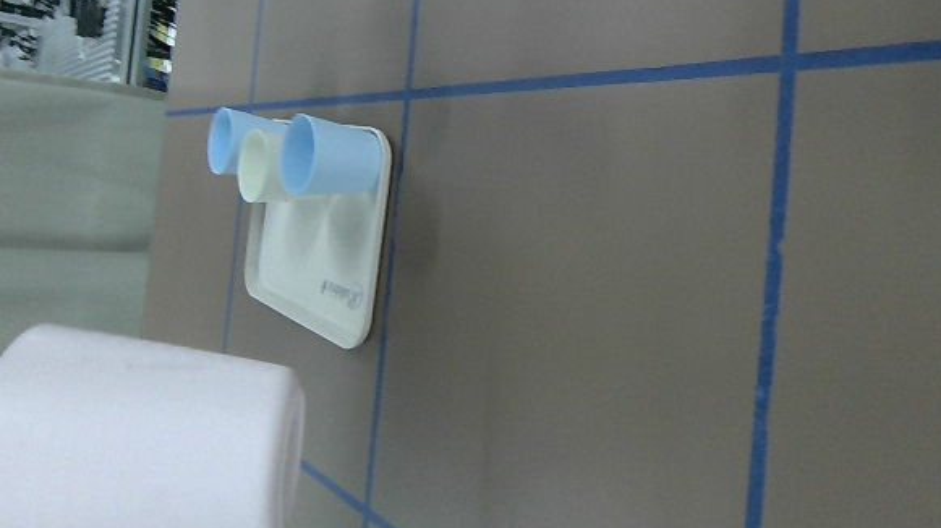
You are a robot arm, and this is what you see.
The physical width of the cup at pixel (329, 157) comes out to 6.5 cm.
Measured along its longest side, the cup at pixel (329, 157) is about 9.6 cm.
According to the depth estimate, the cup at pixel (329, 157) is 67.9 cm from the camera.
